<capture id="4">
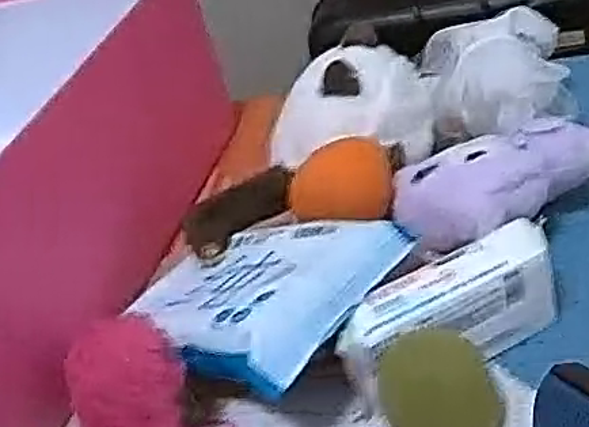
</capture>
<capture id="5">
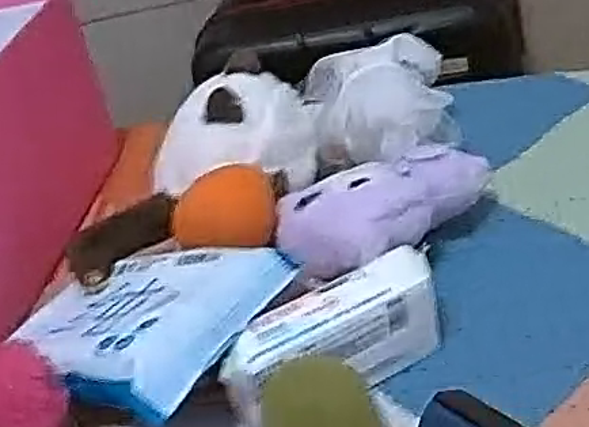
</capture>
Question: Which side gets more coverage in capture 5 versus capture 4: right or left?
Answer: right

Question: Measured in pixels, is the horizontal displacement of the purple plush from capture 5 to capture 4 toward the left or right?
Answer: right

